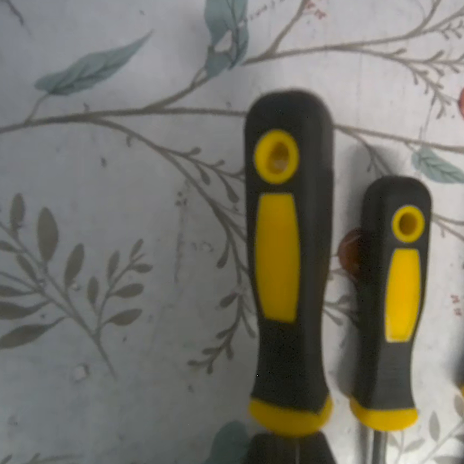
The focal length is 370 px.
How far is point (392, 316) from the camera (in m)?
0.091
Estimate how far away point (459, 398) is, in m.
0.110
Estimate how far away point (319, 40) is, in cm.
9.6
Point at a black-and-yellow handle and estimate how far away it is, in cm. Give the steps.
Position in the image: (394, 214)
Edge pixels: (357, 301), (422, 306)
Apparent size = √((422 − 357)² + (306 − 301)²) = 65 px
Actual size ≈ 1.6 cm
Depth = focal length × actual size / apparent size = 370 × 1.6 / 65 = 9.1 cm
